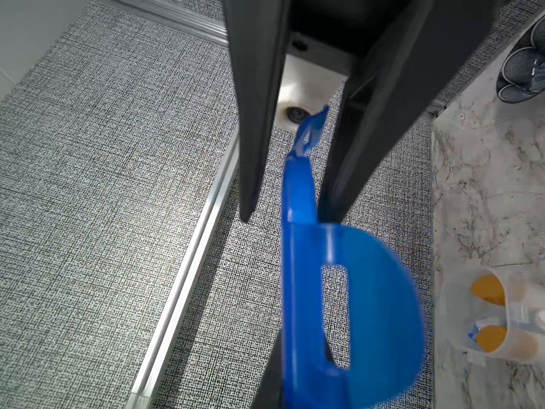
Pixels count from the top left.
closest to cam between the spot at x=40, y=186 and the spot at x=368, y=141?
The spot at x=368, y=141
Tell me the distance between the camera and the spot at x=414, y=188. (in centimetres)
50.8 cm
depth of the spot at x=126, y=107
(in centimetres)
54.0 cm
